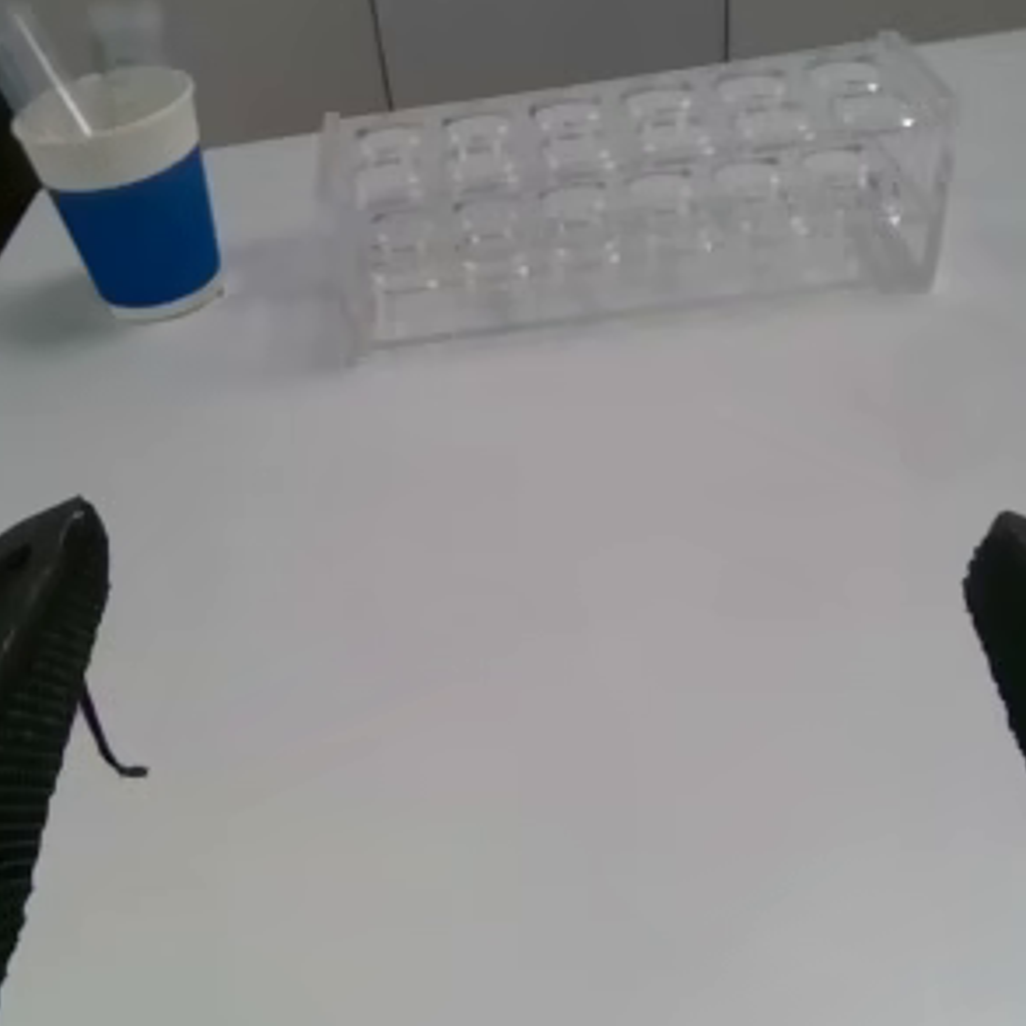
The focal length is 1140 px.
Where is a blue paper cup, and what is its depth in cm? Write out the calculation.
Location: (120, 169)
Endpoints: (98, 76), (138, 318)
Size in the image = sqrt((138 - 98)**2 + (318 - 76)**2) = 245 px
True size ~ 10.3 cm
Distance from the camera = focal length * true size / size in the image = 1140 * 10.3 / 245 = 47.9 cm
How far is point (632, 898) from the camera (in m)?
0.28
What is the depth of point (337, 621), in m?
0.37
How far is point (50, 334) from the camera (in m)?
0.53
